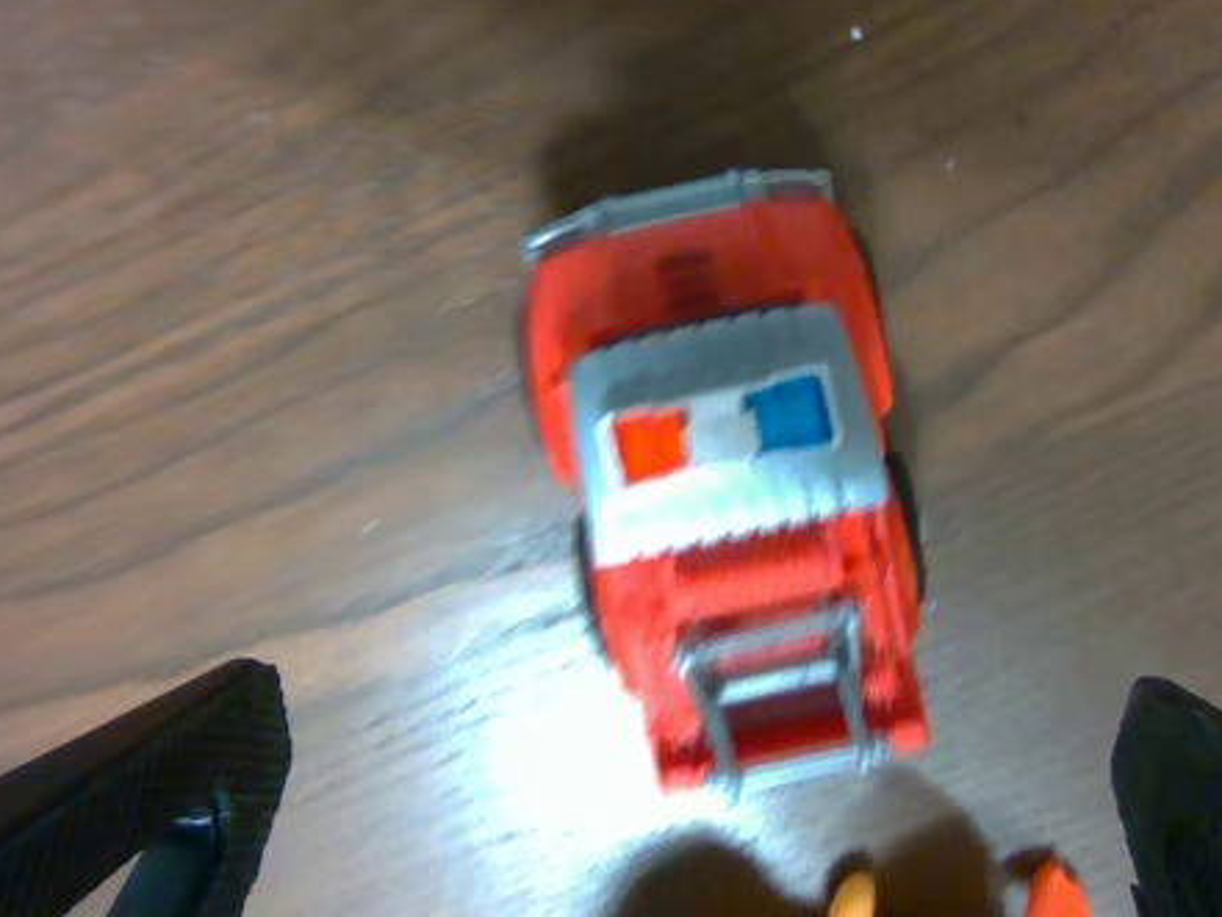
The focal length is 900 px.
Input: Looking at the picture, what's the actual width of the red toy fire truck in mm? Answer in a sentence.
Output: The real-world width of the red toy fire truck is close to 42 millimeters.
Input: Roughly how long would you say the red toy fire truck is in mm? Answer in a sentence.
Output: Physically, the red toy fire truck is about 95 millimeters in length.
